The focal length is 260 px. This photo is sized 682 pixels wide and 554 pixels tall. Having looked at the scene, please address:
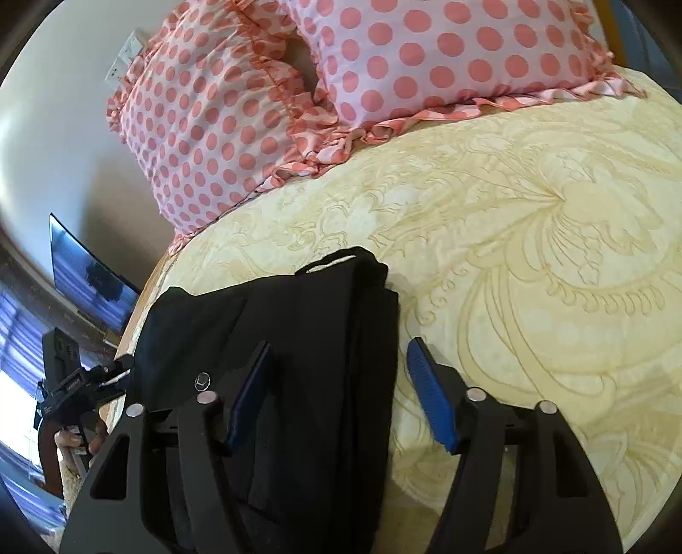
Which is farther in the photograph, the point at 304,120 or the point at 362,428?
the point at 304,120

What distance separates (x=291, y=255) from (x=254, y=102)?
0.273 m

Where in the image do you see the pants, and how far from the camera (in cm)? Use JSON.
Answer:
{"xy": [299, 341], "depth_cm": 12.7}

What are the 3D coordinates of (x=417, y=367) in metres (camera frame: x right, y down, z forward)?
(0.032, 0.037, 0.100)

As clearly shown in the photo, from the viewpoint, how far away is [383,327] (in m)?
0.128

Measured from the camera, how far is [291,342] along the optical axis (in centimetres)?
13.0

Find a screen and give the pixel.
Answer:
(85, 273)

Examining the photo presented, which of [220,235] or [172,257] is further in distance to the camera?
[172,257]

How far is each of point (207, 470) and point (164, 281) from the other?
1.833 ft

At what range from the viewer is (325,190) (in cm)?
27.6

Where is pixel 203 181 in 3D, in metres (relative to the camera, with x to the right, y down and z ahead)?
(-0.248, -0.176, 0.410)

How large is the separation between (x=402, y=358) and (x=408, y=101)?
278mm

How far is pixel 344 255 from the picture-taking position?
7.56 inches

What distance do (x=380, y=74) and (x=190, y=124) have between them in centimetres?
32.4

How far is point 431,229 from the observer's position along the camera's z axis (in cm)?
16.2

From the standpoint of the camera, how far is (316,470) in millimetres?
83

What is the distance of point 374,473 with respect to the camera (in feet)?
0.287

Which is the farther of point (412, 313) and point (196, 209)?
point (196, 209)

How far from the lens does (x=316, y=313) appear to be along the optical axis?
13.3cm
